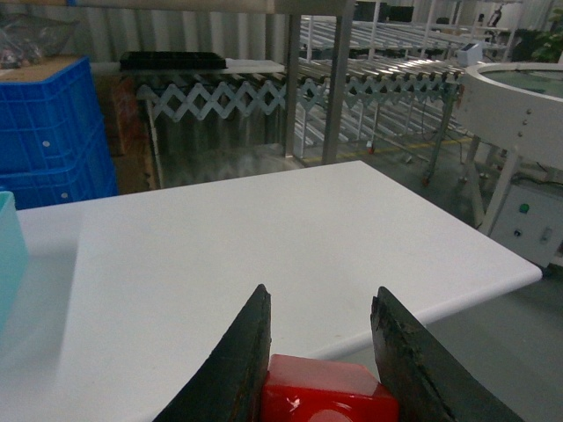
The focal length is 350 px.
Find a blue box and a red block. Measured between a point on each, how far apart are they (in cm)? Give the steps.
Blue box: pixel (47, 113), depth ≈ 63.1 cm
Red block: pixel (303, 390), depth ≈ 7.5 cm
Offset across the image ≈ 48.6 cm
Depth offset = 63.1 − 7.5 = 55.6 cm
Straight-line distance = √(offset across the image² + depth offset²) = √(48.6² + 55.6²) = 73.8 cm
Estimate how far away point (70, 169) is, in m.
0.69
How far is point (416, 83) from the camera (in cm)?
211.6
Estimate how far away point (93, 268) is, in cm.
50.7
